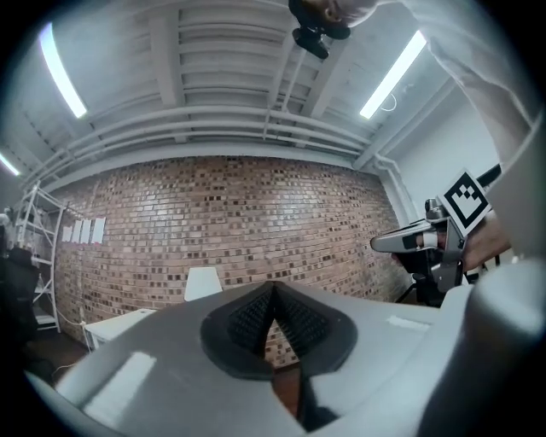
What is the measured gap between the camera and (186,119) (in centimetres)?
127.4

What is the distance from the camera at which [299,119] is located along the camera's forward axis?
4.172ft

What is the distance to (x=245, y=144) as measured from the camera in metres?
1.573

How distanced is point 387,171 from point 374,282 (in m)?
1.946

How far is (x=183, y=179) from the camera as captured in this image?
3.915 feet

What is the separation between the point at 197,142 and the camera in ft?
4.620

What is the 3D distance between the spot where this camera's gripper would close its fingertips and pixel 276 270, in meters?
1.086

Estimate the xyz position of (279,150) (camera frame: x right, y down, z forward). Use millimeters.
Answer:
(104, -944, 1679)

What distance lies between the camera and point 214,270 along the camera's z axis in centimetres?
65.0

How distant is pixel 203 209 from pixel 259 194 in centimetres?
58.9

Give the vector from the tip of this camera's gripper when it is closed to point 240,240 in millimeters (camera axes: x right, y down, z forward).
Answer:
(-296, 151, 1018)

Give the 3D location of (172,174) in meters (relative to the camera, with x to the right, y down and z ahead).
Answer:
(-1.104, -0.482, 1.180)

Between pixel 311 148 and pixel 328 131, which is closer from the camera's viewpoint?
pixel 328 131

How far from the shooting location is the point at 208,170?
1.304 meters

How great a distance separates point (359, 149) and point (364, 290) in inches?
86.49

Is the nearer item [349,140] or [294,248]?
[294,248]

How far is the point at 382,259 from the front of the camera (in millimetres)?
1462

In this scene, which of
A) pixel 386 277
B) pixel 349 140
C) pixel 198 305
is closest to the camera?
pixel 198 305

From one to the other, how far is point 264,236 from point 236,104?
1717mm

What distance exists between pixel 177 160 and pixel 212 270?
1.404 m

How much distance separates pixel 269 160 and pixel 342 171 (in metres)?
1.227

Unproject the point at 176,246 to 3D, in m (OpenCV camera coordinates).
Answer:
(-0.845, 0.252, 0.965)

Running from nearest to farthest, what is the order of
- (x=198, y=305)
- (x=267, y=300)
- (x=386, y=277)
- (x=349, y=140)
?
1. (x=198, y=305)
2. (x=267, y=300)
3. (x=386, y=277)
4. (x=349, y=140)

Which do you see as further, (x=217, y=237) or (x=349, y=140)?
(x=349, y=140)

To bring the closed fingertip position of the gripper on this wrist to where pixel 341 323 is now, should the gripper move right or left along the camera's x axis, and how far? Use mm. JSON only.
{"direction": "right", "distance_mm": 26}

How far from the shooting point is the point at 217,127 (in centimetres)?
135.5

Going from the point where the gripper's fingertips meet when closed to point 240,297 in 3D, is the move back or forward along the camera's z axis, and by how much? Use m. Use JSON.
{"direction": "back", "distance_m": 0.033}
